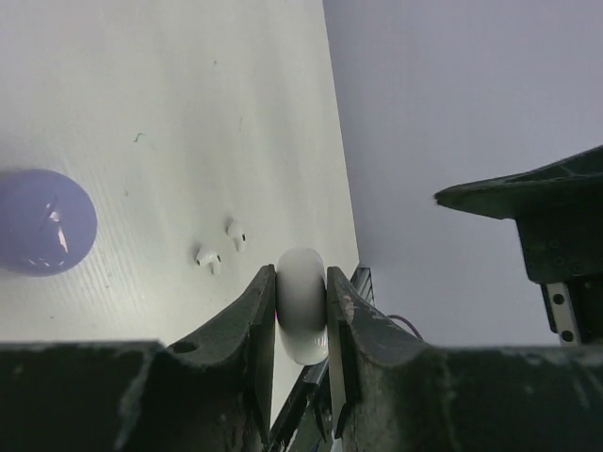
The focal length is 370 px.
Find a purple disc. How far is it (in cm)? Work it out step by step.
Position in the image: (49, 221)
Opposite edges: (48, 170), (48, 275)
Span in the image = 275 - 170 = 105 px
Real span ≈ 4.8 cm
Depth = focal length * real span / span in the image = 370 * 4.8 / 105 = 16.9 cm
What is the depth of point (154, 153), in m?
0.251
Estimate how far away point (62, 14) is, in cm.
19.4
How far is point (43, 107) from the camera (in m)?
0.182
